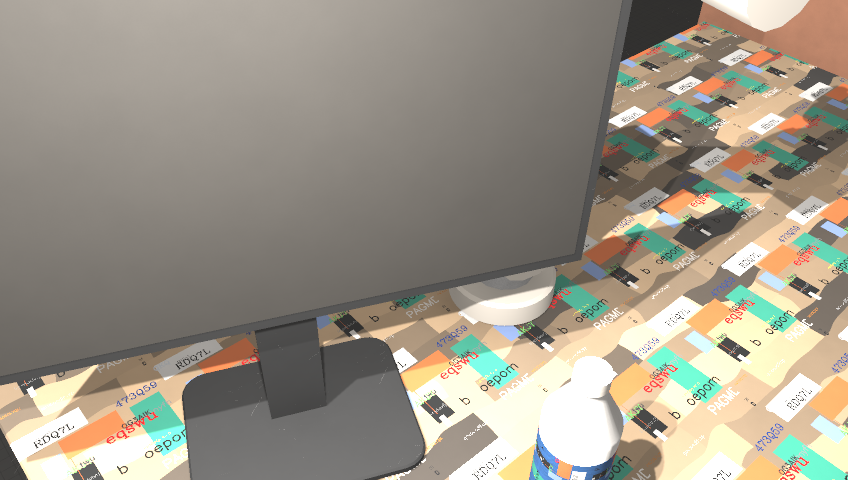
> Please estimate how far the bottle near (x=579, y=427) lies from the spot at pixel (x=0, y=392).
0.592 meters
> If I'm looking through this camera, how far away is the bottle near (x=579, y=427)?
0.601 meters
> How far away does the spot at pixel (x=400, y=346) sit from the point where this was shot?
0.858 meters
